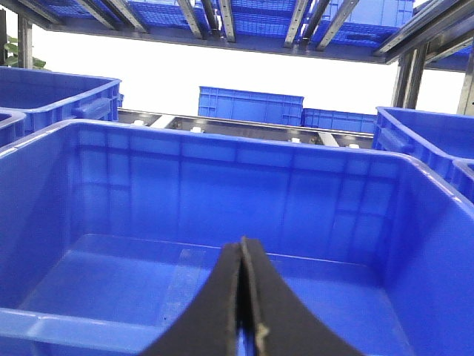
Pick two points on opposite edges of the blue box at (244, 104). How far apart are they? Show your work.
Real size ≈ 42.4 cm
Endpoints: (199, 100), (302, 111)
Size in the image = √((302 − 199)² + (111 − 100)²) = 104 px
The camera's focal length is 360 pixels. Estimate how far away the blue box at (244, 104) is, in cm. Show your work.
Distance from the camera = focal length × real size ÷ size in the image = 360 × 42.4 ÷ 104 = 146.8 cm
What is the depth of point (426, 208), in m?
0.379
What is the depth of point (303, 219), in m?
0.476
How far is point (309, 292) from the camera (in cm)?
44.1
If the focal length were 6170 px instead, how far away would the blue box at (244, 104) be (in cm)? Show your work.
Distance from the camera = focal length × real size ÷ size in the image = 6170 × 42.4 ÷ 104 = 2515.5 cm
